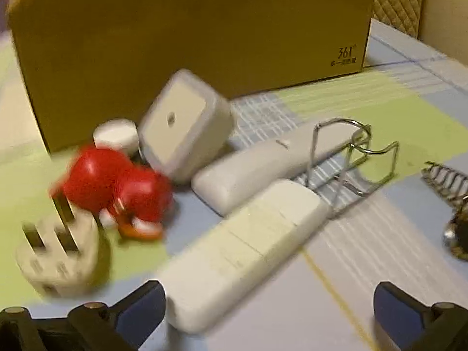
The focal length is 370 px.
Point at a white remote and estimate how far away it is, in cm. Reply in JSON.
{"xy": [215, 271], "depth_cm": 17.5}
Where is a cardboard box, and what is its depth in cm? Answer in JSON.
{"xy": [250, 15], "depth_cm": 27.6}
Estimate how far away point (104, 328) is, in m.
0.082
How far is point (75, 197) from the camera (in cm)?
18.8
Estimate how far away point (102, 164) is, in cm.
19.2
